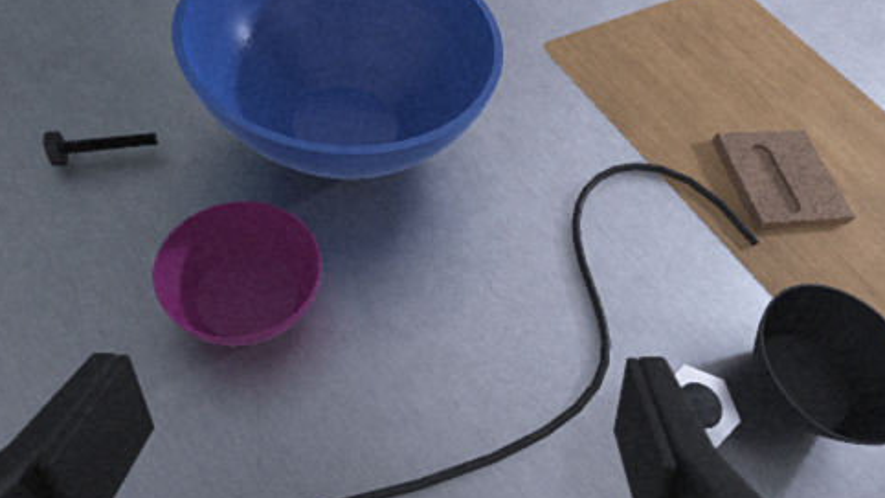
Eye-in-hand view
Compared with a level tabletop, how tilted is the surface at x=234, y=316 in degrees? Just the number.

0

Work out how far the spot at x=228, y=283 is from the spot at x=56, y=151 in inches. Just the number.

5

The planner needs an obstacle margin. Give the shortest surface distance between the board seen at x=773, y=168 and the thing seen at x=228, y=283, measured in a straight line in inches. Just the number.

11

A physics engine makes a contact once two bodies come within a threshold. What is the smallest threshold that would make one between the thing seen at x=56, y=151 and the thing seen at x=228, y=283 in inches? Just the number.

3

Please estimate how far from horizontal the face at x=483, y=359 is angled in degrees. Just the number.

0

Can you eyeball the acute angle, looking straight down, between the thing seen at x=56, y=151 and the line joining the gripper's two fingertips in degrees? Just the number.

17

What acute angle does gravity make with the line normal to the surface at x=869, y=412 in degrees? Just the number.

64

